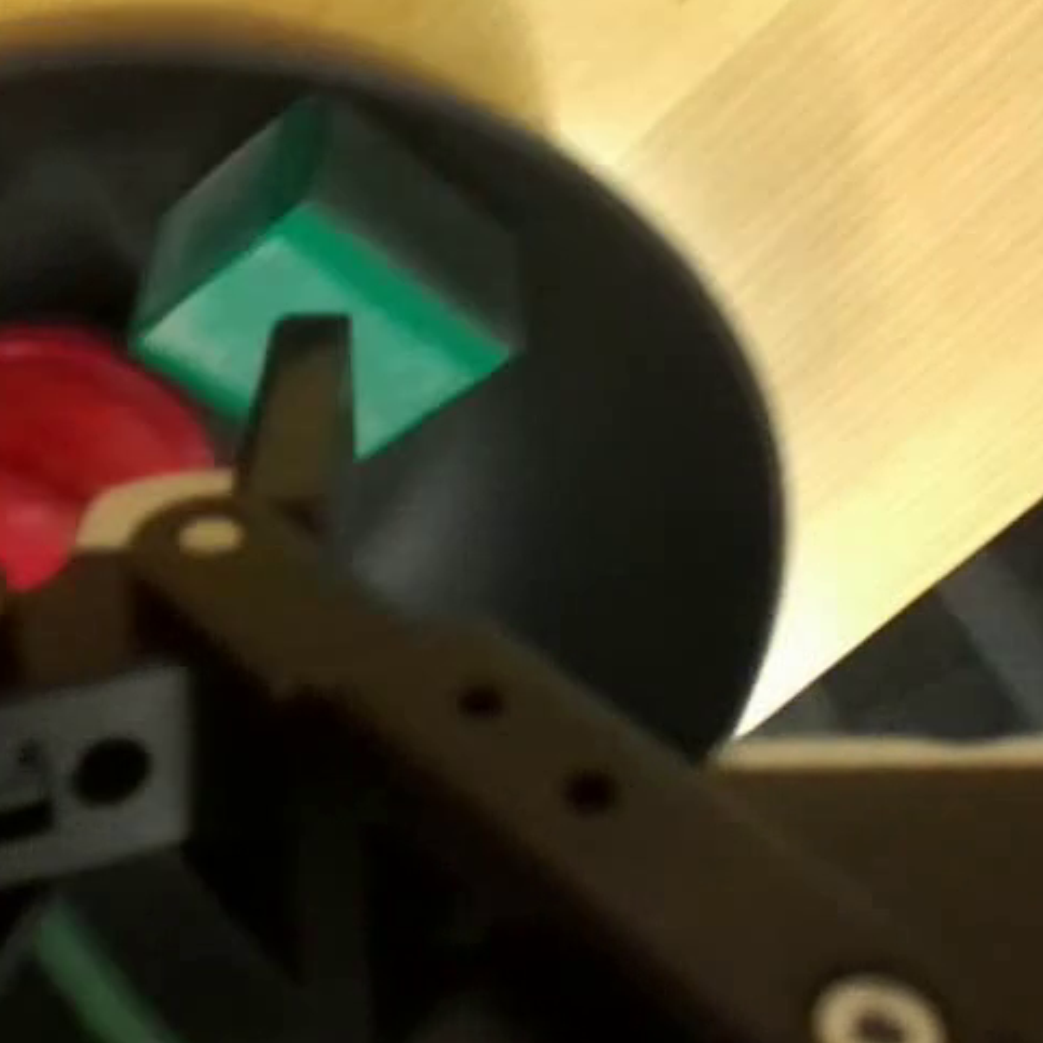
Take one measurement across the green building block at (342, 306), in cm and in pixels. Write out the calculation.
Actual size ≈ 4.9 cm
Opposite edges: (193, 189), (460, 399)
Size in the image = √((460 - 193)² + (399 - 189)²) = 340 px
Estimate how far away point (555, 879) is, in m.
0.078
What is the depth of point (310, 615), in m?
0.105
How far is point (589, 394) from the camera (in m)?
0.236
